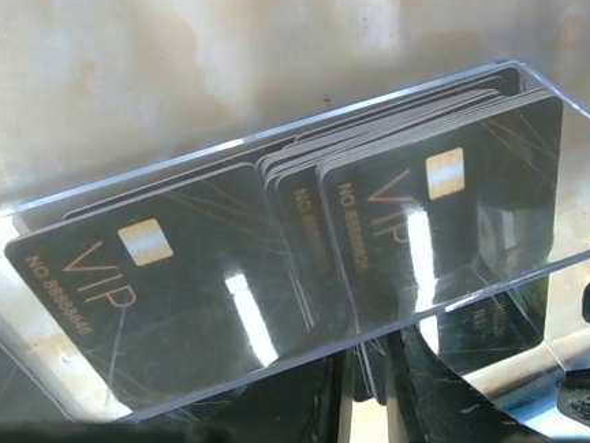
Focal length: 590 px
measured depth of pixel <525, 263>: 0.115 m
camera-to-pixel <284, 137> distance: 0.128 m
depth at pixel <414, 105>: 0.128 m
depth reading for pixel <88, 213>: 0.129 m
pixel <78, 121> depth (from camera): 0.122 m
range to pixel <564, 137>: 0.120 m
